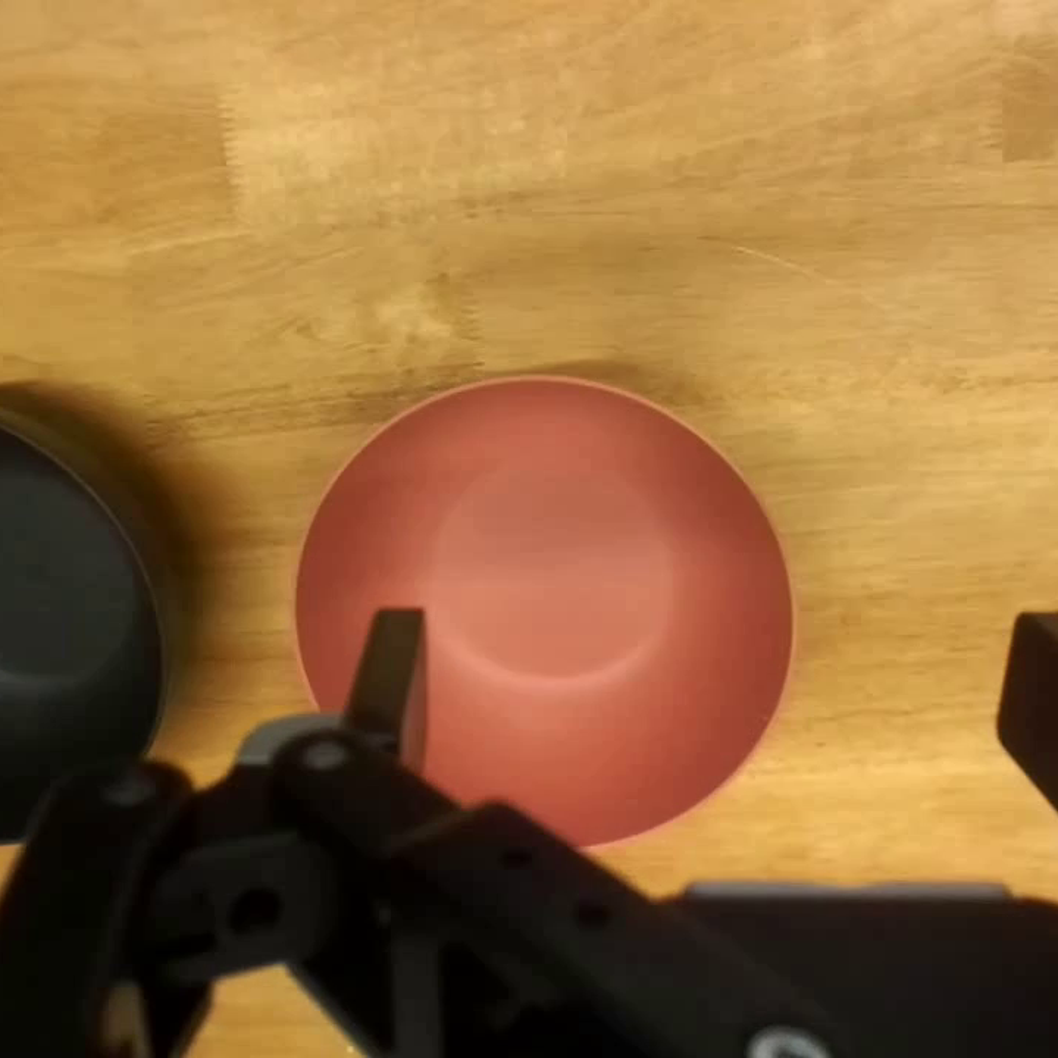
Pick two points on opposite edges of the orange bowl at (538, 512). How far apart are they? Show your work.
True span ≈ 17.0 cm
Opposite edges: (349, 462), (759, 737)
Span in the image = √((759 - 349)² + (737 - 462)²) = 494 px
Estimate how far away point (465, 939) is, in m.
0.088
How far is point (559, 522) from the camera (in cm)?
41.6
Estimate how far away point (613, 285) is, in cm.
39.1
